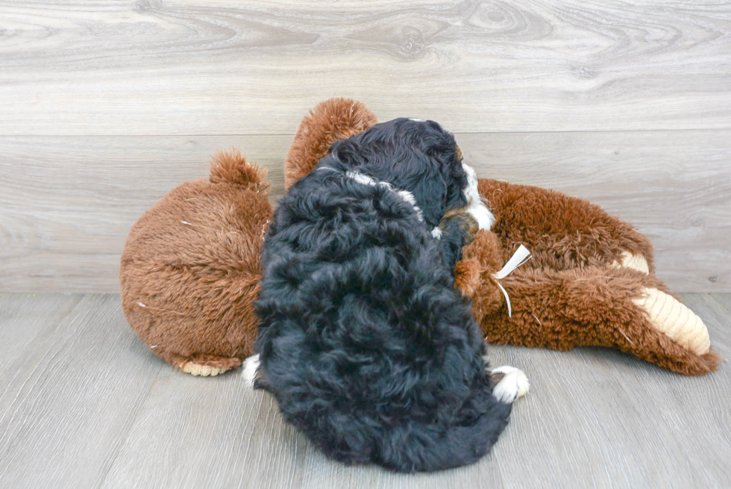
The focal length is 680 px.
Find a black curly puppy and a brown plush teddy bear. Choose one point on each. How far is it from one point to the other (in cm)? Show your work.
Black curly puppy: at (381, 307), depth ≈ 57.5 cm
Brown plush teddy bear: at (541, 296), depth ≈ 70.6 cm
Difference across the image ≈ 16.8 cm
Depth difference = 70.6 - 57.5 = 13.1 cm
Distance = sqrt(difference across the image^2 + depth difference^2) = sqrt(16.8^2 + 13.1^2) = 21.3 cm
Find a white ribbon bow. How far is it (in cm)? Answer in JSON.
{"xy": [509, 269], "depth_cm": 73.9}
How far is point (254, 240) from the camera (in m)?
0.716
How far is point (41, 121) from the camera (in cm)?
80.9
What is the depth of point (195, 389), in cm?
68.3
